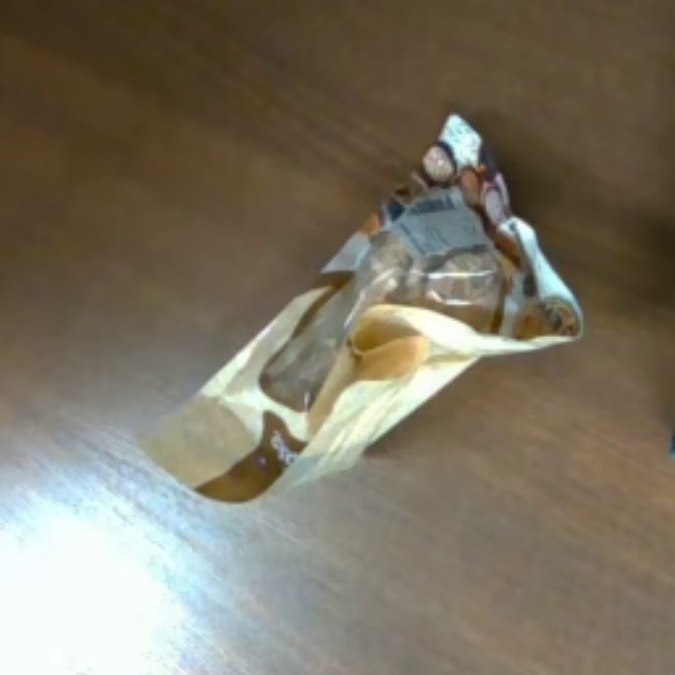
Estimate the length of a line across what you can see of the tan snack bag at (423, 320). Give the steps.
Real size: about 17.3 cm
Endpoints: (257, 495), (520, 220)
Size in pixels = sqrt((520 - 257)^2 + (495 - 220)^2) = 381 px
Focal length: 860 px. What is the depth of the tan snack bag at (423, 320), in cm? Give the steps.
Depth = focal length * real size / size in pixels = 860 * 17.3 / 381 = 39.0 cm
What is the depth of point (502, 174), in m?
0.410
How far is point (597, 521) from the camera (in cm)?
38.5
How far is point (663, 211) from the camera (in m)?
0.383
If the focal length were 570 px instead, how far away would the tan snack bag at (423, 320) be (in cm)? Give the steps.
Depth = focal length * real size / size in pixels = 570 * 17.3 / 381 = 25.9 cm
